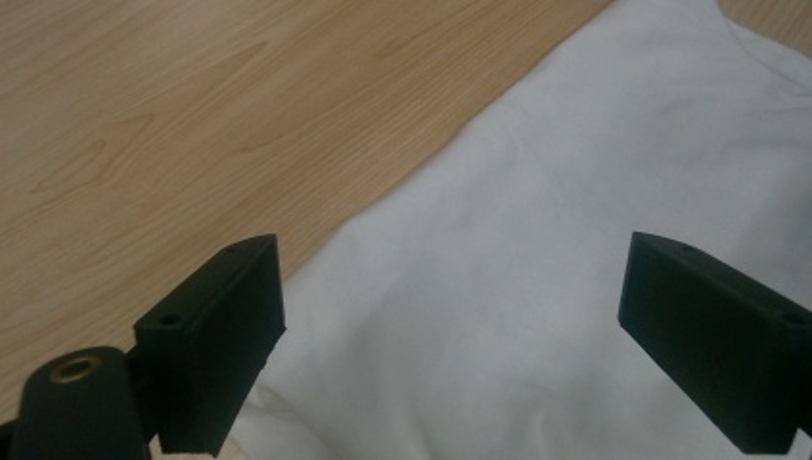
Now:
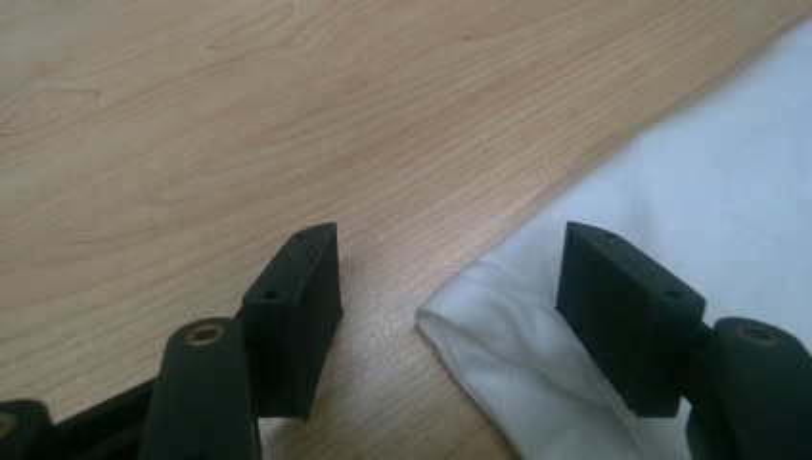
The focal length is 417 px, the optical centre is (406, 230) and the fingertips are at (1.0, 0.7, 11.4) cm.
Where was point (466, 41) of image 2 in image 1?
[243, 153]
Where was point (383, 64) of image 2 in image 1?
[177, 184]
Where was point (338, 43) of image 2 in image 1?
[140, 171]
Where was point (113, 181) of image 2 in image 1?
out of view
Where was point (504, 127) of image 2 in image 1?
[267, 223]
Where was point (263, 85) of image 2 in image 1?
[79, 218]
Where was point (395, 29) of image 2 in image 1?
[187, 151]
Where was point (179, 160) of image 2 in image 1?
[9, 294]
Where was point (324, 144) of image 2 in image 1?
[127, 262]
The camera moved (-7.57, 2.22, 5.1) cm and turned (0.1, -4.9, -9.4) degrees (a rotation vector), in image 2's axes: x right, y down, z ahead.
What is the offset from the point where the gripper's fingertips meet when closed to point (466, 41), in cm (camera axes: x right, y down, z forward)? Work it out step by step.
Same point in image 1: (243, 153)
Lens distortion: small
Without the rotation = (243, 153) rotated by (-0.1, 4.9, 9.4) degrees = (297, 134)
Parallax in x = 297 - 466 = -169 px
Pixels from centre = 297 - 406 = -109 px
Depth = (focal length · move right - pixels from centre · move ahead) / parallax = (417 · (-7.57) - (-109) · 5.1) / (-169) = (-3156.69 - (-555.9)) / (-169) = -2600.79 / (-169) = 15.4 cm
Right of the camera = (x - centre x) · depth / focal length = (466 - 406) · 15.4 / 417 = 2.2 cm
Down from the camera = (y - centre y) · depth / focal length = (41 - 230) · 15.4 / 417 = -7.0 cm
Offset = (right, down, depth) - fingertips = (2.2, -7.0, 15.4) - (1.0, 0.7, 11.4) = (1.2, -7.7, 4.0) cm
Between the fingers? no
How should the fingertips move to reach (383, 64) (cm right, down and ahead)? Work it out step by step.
Same point in image 1: (177, 184)
Lens distortion: small
Without the rotation = (177, 184) rotated by (-0.1, 4.9, 9.4) degrees = (231, 154)
Parallax in x = 231 - 383 = -152 px
Pixels from centre = 231 - 406 = -175 px
Depth = (focal length · move right - pixels from centre · move ahead) / parallax = (417 · (-7.57) - (-175) · 5.1) / (-152) = (-3156.69 - (-892.5)) / (-152) = -2264.19 / (-152) = 14.9 cm
Right of the camera = (x - centre x) · depth / focal length = (383 - 406) · 14.9 / 417 = -0.8 cm
Down from the camera = (y - centre y) · depth / focal length = (64 - 230) · 14.9 / 417 = -5.9 cm
Offset = (right, down, depth) - fingertips = (-0.8, -5.9, 14.9) - (1.0, 0.7, 11.4) = (-1.8, -6.6, 3.5) cm
Between the fingers? no
